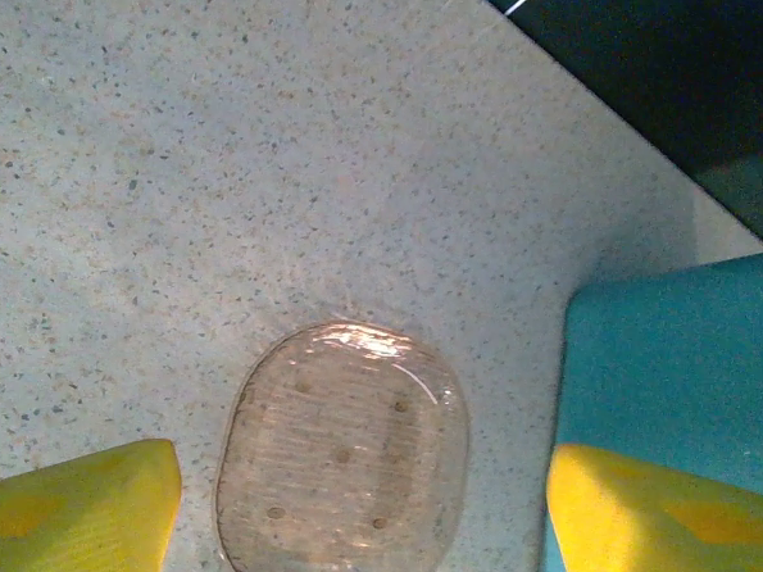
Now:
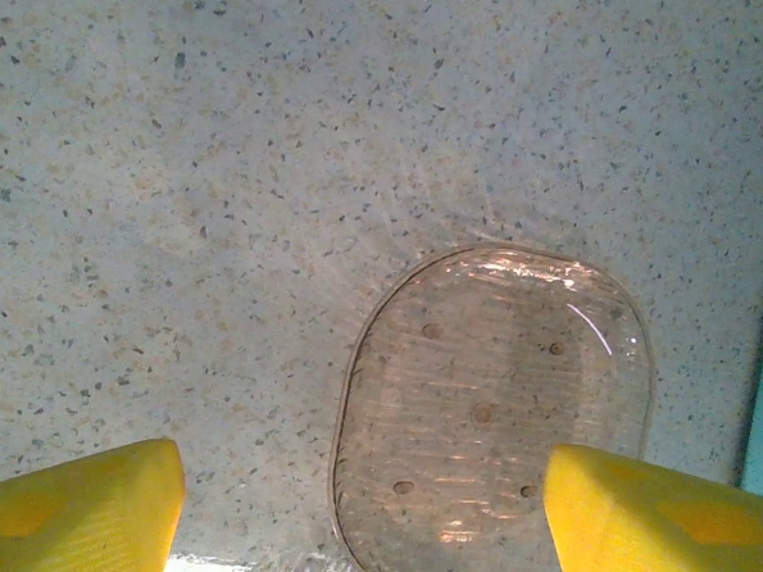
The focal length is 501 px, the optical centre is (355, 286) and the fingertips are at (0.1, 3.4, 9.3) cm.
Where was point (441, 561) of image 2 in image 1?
out of view
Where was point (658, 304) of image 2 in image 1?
[479, 378]
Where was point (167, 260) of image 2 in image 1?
[105, 320]
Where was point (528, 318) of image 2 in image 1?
[378, 382]
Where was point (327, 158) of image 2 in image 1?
[231, 256]
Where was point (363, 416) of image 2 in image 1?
[245, 451]
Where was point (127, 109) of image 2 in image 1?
[90, 213]
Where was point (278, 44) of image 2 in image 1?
[202, 179]
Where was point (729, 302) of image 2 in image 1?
[533, 379]
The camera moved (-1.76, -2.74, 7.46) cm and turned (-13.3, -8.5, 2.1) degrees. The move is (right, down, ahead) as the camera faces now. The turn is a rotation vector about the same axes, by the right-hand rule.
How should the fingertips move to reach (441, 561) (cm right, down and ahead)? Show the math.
Match in image 1: out of view, so can't triangulate
Estimated depth: about 21.6 cm
Right of the camera: about 3.8 cm
Down from the camera: about 12.0 cm
From the fingertips = (right, down, depth) - fingertips = (3.8, 12.0, 21.6) - (0.1, 3.4, 9.3) = (3.7, 8.6, 12.3) cm
Is that point where the fingertips would close? no
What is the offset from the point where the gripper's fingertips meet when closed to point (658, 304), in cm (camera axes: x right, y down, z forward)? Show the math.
Match in image 1: (479, 378)
Lens distortion: small
Without the rotation = (479, 378) rotated by (13.3, 8.5, -2.1) degrees = (561, 256)
Parallax in x = 561 - 658 = -97 px
Pixels from centre = 561 - 355 = 206 px
Depth = (focal length * move right - pixels from centre * move ahead) / parallax = (501 * (-1.76) - 206 * 7.46) / (-97) = (-881.76 - 1536.76) / (-97) = -2418.52 / (-97) = 24.9 cm
Right of the camera: about 15.3 cm
Down from the camera: about 0.9 cm
From the fingertips = (right, down, depth) - fingertips = (15.3, 0.9, 24.9) - (0.1, 3.4, 9.3) = (15.2, -2.5, 15.6) cm
Is that point where the fingertips would close? no
